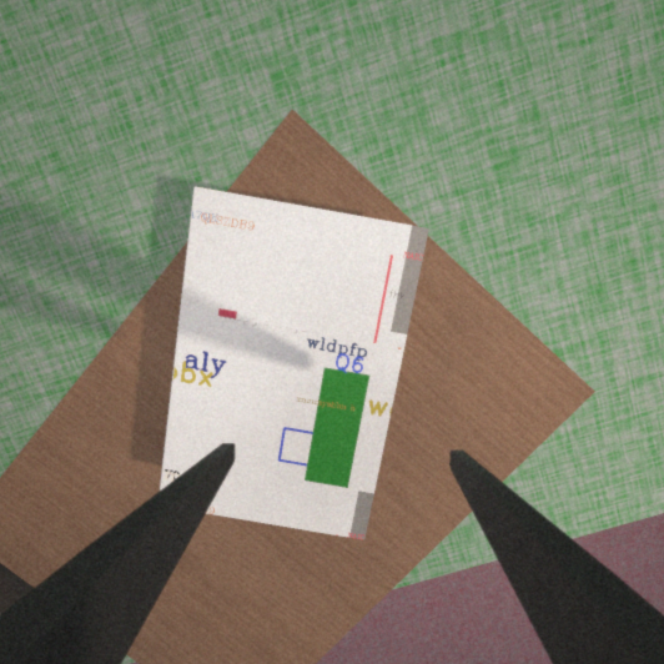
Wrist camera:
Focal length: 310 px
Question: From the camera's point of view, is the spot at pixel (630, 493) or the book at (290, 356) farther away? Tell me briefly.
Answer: That would be the spot at pixel (630, 493).

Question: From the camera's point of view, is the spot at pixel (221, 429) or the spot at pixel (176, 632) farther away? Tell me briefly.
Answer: That would be the spot at pixel (176, 632).

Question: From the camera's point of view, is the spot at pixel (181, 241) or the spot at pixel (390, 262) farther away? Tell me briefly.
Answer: That would be the spot at pixel (181, 241).

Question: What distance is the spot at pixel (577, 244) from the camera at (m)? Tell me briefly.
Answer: Roughly 0.195 meters from the viewpoint.

